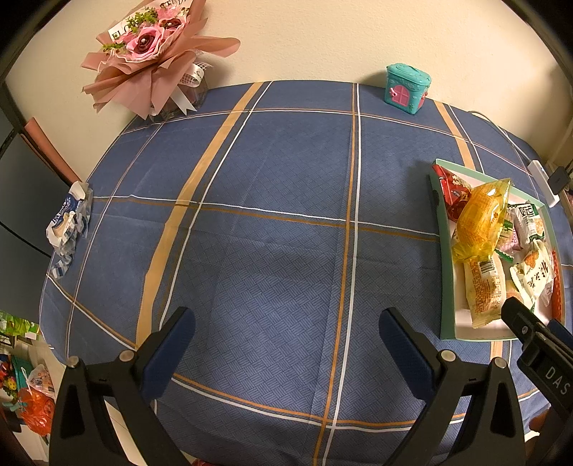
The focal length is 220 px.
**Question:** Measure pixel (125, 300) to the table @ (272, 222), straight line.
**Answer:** 22.5 centimeters

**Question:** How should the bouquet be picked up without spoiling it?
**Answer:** Grip it gently around the narrow lower part of the wrapping, keeping clear of the flowers.

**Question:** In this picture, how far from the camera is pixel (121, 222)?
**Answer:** 29.2 centimeters

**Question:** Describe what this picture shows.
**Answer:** A view down past black gripper fingers at a table with a dark blue checked cloth, with a wrapped bouquet, a small teal container and a tray of packaged food around its edges.

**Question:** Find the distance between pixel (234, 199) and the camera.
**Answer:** 27.5 centimeters

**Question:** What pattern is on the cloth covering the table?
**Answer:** Orange and white crossing stripes

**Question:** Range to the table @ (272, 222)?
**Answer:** 25.3 centimeters

